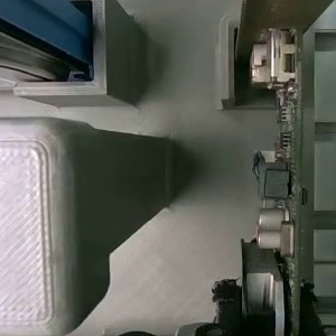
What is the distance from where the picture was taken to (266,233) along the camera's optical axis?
0.426 ft

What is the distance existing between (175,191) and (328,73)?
0.085 metres

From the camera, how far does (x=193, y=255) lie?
0.642ft

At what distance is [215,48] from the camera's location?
189mm

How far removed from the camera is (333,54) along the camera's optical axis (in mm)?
185

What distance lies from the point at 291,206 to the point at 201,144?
0.073 meters

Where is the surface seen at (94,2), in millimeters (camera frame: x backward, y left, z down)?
(-157, 25, -57)

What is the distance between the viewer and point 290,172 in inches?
4.92

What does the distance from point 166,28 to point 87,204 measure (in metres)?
0.146

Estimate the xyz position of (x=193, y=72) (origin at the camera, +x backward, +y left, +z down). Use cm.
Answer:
(-19.2, -1.1, -4.1)

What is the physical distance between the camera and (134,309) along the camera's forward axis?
0.201 meters

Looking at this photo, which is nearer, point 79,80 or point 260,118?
point 79,80

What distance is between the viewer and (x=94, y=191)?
6.6cm

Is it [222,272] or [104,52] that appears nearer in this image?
[104,52]

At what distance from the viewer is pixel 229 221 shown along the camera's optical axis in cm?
19.2

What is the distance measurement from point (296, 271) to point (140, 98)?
0.106m

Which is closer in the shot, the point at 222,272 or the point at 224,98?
the point at 224,98

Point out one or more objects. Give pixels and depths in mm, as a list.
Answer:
- gpu [286, 162]: 129 mm
